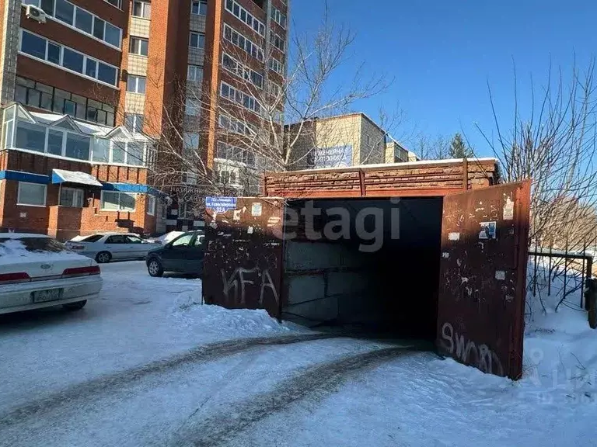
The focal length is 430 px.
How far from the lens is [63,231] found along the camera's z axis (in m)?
26.2

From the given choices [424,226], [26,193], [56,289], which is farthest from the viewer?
[26,193]

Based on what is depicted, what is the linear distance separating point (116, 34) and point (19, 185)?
14.2 meters

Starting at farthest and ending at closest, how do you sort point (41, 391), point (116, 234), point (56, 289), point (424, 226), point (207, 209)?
1. point (116, 234)
2. point (424, 226)
3. point (207, 209)
4. point (56, 289)
5. point (41, 391)

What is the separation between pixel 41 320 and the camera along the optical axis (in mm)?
7466

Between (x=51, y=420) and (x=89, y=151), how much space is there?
28.7 meters

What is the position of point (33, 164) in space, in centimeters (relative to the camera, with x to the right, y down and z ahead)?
(-1529, -342, 2631)

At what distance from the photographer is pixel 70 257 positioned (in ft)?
24.2

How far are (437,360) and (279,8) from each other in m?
38.7

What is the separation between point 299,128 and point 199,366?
10.9 meters

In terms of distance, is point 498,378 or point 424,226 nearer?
point 498,378

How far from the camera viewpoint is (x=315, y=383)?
4.68m

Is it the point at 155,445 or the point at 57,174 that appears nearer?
the point at 155,445

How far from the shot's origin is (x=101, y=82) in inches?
1264

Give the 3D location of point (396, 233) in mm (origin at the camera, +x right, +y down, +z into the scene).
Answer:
(2746, 269, 11642)

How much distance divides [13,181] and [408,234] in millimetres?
23475

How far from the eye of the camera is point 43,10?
93.7ft

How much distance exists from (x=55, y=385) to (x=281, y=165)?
34.6 ft

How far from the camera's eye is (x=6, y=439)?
3.44 m

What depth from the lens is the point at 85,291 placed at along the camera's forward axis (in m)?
7.47

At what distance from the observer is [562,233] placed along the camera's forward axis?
7966 millimetres

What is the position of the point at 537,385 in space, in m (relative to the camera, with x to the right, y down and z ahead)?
(2.65, 1.80, 4.51)

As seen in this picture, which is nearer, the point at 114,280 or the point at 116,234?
the point at 114,280
